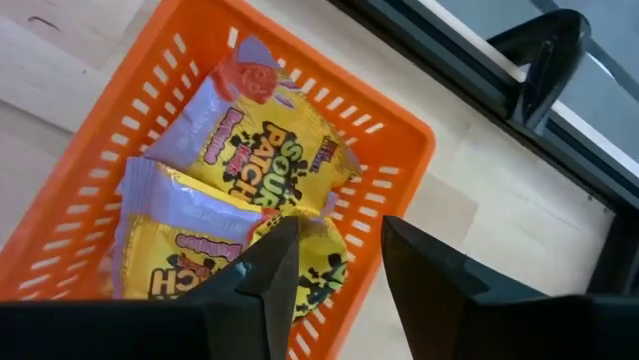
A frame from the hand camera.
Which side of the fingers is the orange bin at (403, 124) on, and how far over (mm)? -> right 24 mm
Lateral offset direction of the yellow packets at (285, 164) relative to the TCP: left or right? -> left
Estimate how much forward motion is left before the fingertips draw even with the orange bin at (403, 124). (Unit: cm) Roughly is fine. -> 4 cm
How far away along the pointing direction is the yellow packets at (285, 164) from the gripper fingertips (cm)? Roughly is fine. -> 4 cm
